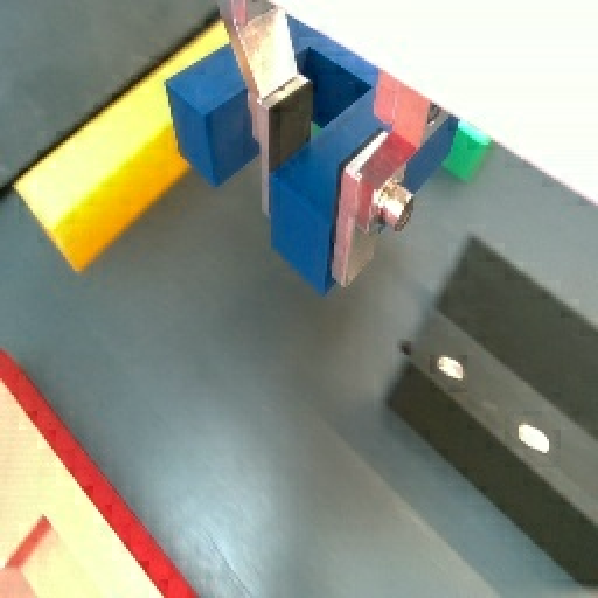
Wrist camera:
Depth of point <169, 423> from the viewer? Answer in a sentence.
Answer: Point <169, 423> has a depth from the camera of 20.5 cm.
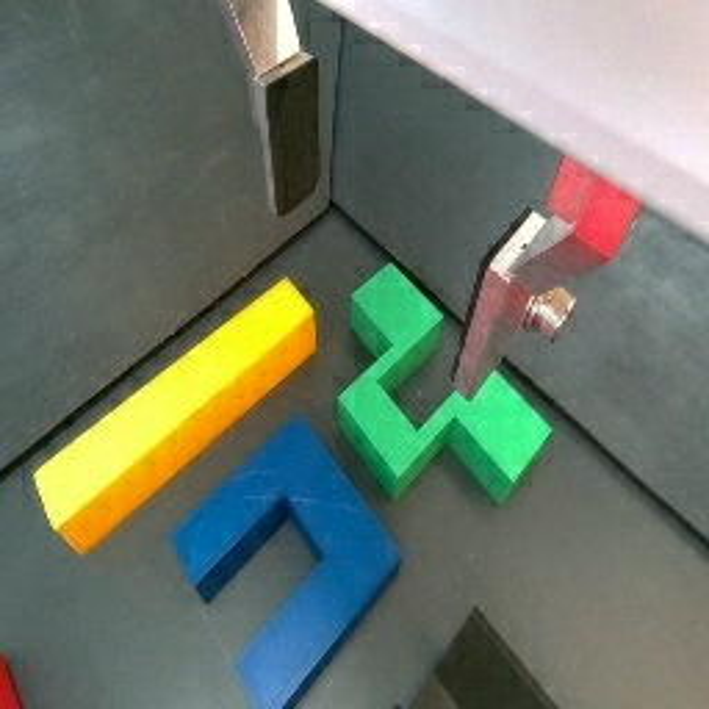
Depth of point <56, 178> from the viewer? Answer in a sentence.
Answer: Point <56, 178> has a depth from the camera of 30.6 cm.
